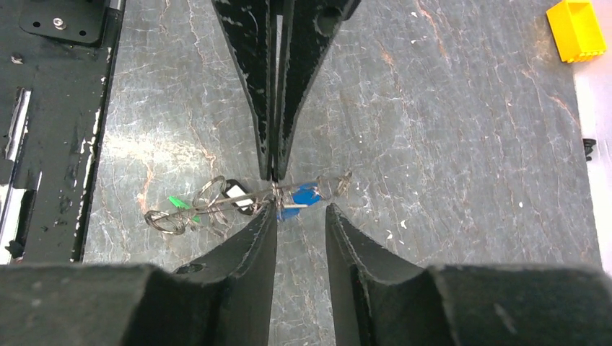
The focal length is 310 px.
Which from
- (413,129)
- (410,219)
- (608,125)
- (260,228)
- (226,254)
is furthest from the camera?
(608,125)

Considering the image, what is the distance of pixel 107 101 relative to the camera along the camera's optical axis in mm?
332

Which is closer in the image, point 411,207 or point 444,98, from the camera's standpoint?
point 411,207

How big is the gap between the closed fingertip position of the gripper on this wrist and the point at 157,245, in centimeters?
22.8

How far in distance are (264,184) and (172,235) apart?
0.110 meters

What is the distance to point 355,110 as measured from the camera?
0.407 meters

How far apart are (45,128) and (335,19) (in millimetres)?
338

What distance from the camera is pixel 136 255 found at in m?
0.308

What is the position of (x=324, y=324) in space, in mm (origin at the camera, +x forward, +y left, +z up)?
(346, -22, -167)

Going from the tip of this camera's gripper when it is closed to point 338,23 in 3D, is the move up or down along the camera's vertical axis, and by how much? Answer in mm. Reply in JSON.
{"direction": "up", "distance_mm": 64}

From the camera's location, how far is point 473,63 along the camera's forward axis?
18.97 inches

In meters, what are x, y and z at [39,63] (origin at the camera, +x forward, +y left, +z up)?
(0.312, 0.267, 0.112)

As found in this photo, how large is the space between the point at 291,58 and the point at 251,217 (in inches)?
10.32

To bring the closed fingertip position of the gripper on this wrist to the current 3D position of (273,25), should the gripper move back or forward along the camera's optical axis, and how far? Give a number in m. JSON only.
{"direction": "back", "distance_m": 0.052}

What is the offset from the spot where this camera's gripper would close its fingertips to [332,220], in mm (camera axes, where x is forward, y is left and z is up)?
(-28, -12, -1)

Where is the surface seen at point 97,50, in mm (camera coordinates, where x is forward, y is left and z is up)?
(332, 222, 133)

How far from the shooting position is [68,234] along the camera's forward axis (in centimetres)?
29.5

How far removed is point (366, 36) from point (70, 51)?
1.166 feet

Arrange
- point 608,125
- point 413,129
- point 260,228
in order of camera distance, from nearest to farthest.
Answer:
point 260,228
point 413,129
point 608,125

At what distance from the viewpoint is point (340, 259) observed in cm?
8.7

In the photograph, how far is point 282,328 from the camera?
0.333 metres

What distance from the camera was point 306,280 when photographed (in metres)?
0.349

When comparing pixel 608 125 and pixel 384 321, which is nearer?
pixel 384 321

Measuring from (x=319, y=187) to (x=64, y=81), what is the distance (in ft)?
0.956

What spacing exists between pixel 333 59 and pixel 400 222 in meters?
0.229

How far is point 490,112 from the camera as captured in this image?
0.472 meters

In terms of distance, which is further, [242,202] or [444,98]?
[444,98]
